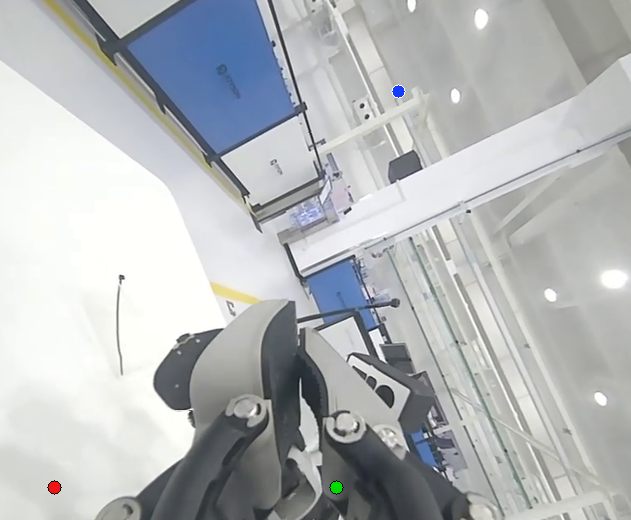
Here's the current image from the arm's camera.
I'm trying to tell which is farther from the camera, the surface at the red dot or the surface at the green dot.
the surface at the red dot

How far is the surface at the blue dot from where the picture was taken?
Around 4.78 metres.

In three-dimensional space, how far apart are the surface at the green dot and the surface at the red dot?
approx 0.26 metres

